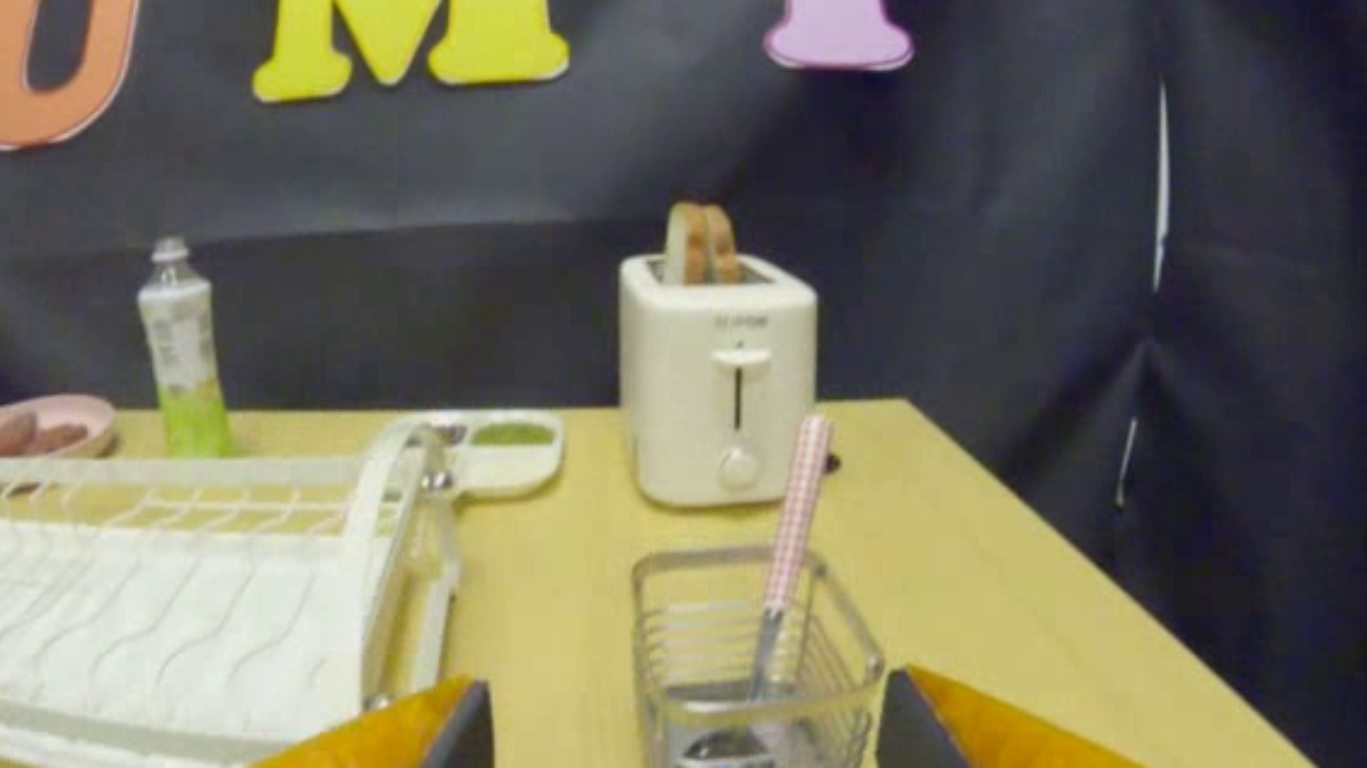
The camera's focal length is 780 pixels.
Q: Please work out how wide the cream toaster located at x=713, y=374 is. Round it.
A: 13cm.
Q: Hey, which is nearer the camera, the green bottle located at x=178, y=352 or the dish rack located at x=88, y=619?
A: The dish rack.
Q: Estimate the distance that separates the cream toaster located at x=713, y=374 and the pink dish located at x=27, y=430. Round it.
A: 70cm.
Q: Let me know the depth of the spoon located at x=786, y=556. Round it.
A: 28cm.
